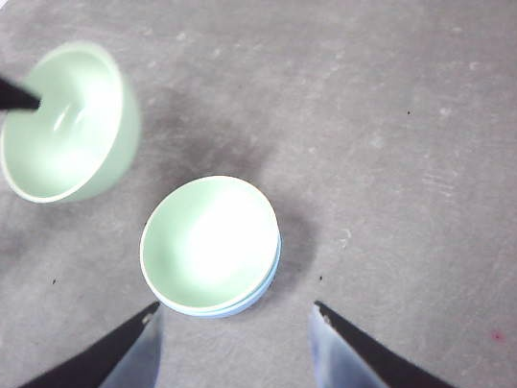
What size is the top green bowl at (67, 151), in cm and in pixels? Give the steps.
True size ≈ 15.2 cm
Opposite edges: (70, 43), (70, 200)
Size in the image = 200 - 43 = 157 px
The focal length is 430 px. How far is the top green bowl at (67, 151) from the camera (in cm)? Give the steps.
Depth = focal length × true size / size in the image = 430 × 15.2 / 157 = 41.6 cm
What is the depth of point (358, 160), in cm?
49.1
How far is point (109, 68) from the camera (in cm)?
39.2
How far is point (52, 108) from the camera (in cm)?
44.3
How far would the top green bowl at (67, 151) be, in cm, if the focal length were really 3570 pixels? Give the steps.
Depth = focal length × true size / size in the image = 3570 × 15.2 / 157 = 345.6 cm
